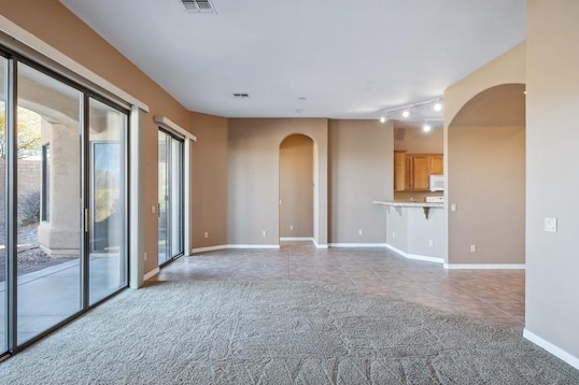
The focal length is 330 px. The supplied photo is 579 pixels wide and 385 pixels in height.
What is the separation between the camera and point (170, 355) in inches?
103

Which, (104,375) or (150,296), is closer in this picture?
(104,375)

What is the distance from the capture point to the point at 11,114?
8.41 ft

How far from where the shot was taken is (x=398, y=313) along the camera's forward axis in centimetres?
352

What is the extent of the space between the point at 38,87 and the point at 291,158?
22.2 ft

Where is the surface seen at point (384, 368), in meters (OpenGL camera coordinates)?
(0.70, -1.29, -2.43)

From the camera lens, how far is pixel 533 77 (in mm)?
2855

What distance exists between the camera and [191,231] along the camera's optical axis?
7006 millimetres

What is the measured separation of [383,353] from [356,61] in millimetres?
3424

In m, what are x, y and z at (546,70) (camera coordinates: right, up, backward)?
(2.10, 1.00, -2.70)

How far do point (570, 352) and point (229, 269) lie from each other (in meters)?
4.47

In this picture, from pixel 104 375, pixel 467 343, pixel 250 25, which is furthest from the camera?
pixel 250 25

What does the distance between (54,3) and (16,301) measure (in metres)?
2.50

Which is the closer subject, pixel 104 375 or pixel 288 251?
pixel 104 375

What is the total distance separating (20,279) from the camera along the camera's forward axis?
4.53 m

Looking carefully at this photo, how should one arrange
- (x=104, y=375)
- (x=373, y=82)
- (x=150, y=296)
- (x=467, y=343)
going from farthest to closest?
(x=373, y=82)
(x=150, y=296)
(x=467, y=343)
(x=104, y=375)

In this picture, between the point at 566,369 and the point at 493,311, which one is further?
the point at 493,311

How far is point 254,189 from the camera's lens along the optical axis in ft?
26.0

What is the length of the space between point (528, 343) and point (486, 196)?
3.27 m

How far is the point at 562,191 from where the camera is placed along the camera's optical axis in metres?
2.53

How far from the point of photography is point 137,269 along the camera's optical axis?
14.7 feet

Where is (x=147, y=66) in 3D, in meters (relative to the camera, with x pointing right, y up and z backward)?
(-1.92, 1.71, -4.47)

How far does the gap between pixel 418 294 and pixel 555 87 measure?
107 inches
